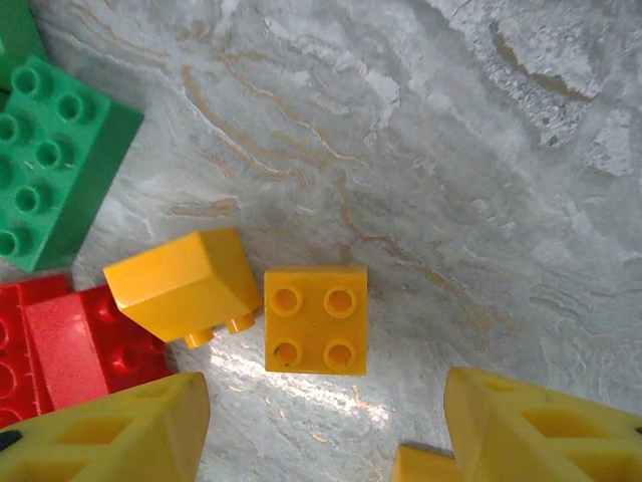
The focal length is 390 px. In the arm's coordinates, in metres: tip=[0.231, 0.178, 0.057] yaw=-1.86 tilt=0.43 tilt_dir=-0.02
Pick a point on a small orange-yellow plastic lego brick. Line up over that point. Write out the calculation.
Small orange-yellow plastic lego brick: pixel (315, 303)
Where the gripper would land: (335, 360)
Gap right in the picture: about -0.005 m
Gap up in the picture: about 0.016 m
Picture right, in the arm's axes = (cos(yaw), sin(yaw)) = (cos(-1.86), sin(-1.86)) = (-0.285, -0.958)
Picture up, in the arm's axes = (-sin(yaw), cos(yaw)) = (0.958, -0.285)
Move = gap right * picture right + gap up * picture up = -0.005 * (-0.285, -0.958) + 0.016 * (0.958, -0.285) = (0.017, 0.000) m
Target = tip + move = (0.231, 0.178) + (0.017, 0.000) = (0.248, 0.178) m
Distance to move = sqrt(0.017^2 + 0.000^2) = 0.017 m
Already lined up (within 0.02 m)? 0.017 < 0.02, so yes
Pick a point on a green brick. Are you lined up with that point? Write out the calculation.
Green brick: pixel (65, 136)
Where the gripper would land: (335, 360)
Gap right in the picture: about -0.084 m
Gap up in the picture: about 0.070 m
Picture right, in the arm's axes = (cos(yaw), sin(yaw)) = (cos(-1.86), sin(-1.86)) = (-0.285, -0.958)
Picture up, in the arm's axes = (-sin(yaw), cos(yaw)) = (0.958, -0.285)
Move = gap right * picture right + gap up * picture up = -0.084 * (-0.285, -0.958) + 0.070 * (0.958, -0.285) = (0.091, 0.061) m
Target = tip + move = (0.231, 0.178) + (0.091, 0.061) = (0.322, 0.239) m
Distance to move = sqrt(0.091^2 + 0.061^2) = 0.110 m
Lined up (within 0.02 m)? 0.110 >= 0.02, so no
